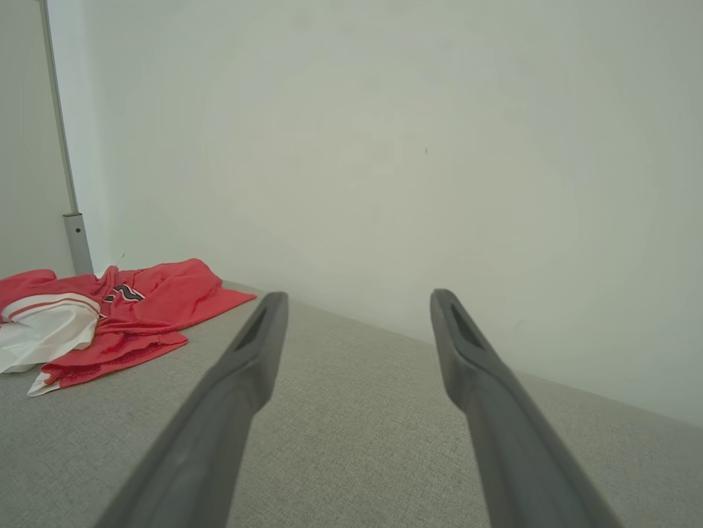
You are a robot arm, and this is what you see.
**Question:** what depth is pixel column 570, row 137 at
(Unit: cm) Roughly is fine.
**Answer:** Approx. 47 cm.

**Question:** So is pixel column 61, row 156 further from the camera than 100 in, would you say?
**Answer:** No.

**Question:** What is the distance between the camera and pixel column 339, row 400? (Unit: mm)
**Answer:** Approx. 332 mm.

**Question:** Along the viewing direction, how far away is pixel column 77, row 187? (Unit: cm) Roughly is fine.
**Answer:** Approx. 106 cm.

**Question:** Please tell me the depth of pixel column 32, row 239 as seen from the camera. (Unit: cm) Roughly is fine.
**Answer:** Approx. 100 cm.

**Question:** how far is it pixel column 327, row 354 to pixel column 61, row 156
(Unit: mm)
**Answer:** Approx. 1044 mm.

